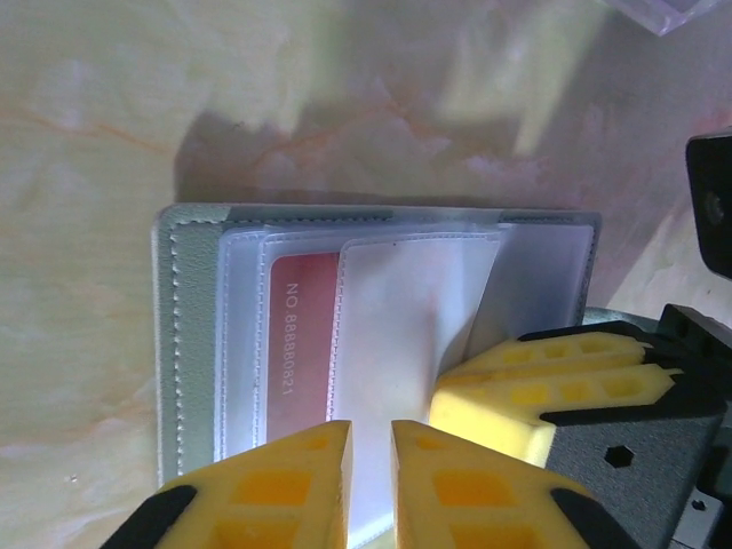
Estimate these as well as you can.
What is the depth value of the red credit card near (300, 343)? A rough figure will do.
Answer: 10cm
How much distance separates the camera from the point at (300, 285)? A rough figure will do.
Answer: 10cm
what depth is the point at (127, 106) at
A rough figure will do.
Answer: 8cm
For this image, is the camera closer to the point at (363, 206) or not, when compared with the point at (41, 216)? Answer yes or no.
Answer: No
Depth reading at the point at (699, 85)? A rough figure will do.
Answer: 20cm
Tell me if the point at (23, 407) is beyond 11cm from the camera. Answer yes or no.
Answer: No
